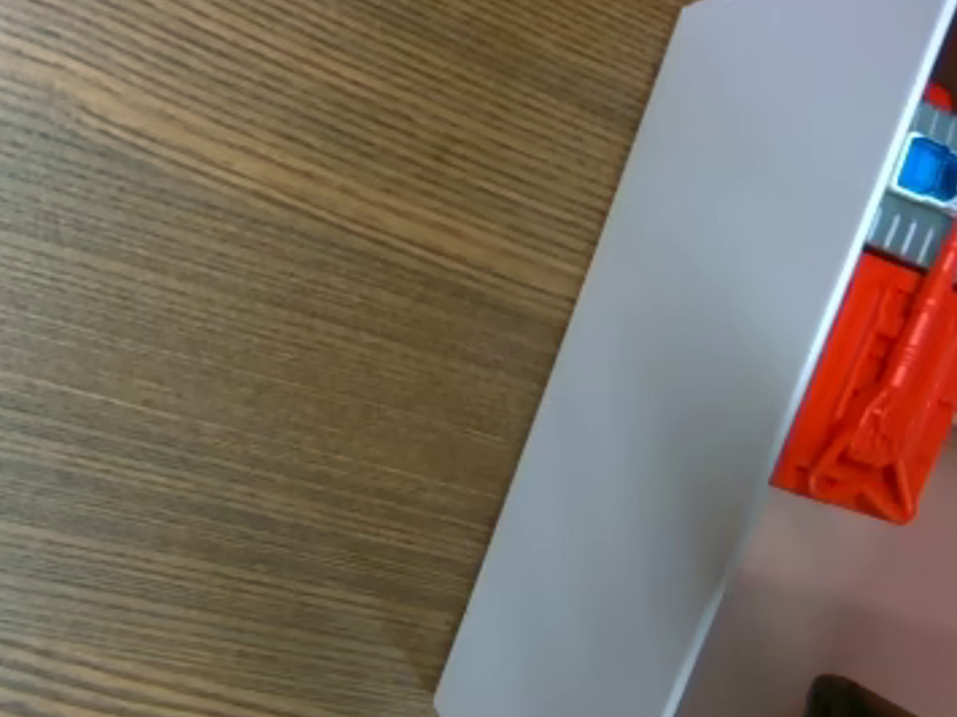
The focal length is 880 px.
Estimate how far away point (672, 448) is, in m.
0.163
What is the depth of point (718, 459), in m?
0.149
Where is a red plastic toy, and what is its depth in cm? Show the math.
Location: (909, 330)
Opposite edges: (840, 505), (949, 232)
Apparent span = √((949 - 840)² + (505 - 232)²) = 294 px
Actual span ≈ 5.4 cm
Distance = focal length · actual span / apparent span = 880 · 5.4 / 294 = 16.2 cm
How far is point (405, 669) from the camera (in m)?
0.237
